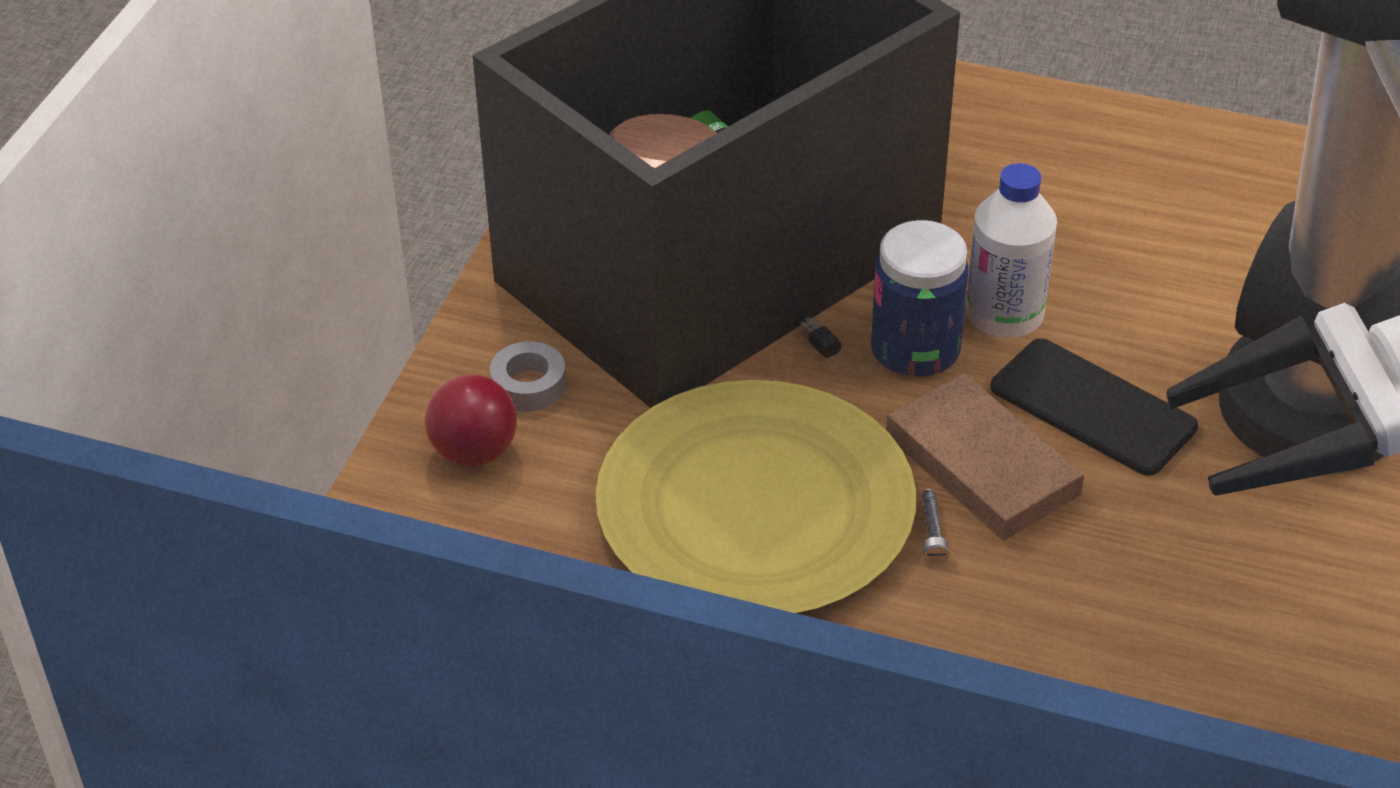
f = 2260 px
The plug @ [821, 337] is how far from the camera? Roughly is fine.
1.7 m
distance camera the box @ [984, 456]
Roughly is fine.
1.6 m
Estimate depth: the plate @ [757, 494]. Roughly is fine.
1.6 m
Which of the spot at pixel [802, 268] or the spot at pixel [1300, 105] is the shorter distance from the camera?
The spot at pixel [802, 268]
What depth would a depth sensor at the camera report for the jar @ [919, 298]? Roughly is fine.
1.6 m
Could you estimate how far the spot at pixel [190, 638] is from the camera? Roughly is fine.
1.2 m
